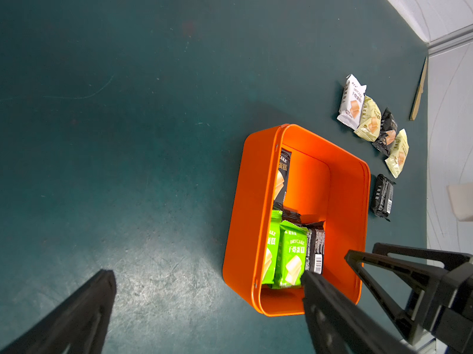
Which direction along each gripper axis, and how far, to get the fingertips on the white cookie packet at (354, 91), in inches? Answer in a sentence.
My fingers reach the white cookie packet at (354, 91) once I move 10.0in right, 2.0in up and 12.1in forward.
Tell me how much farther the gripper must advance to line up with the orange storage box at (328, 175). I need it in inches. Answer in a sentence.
The forward distance from the fingertips along the tool axis to the orange storage box at (328, 175) is 8.7in.
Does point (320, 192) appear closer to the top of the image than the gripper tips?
Yes.
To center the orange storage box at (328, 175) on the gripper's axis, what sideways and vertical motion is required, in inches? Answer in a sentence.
To line the gripper up with the orange storage box at (328, 175) in its own frame, it should move 7.6in right and 2.3in down.
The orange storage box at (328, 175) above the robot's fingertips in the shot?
Yes.
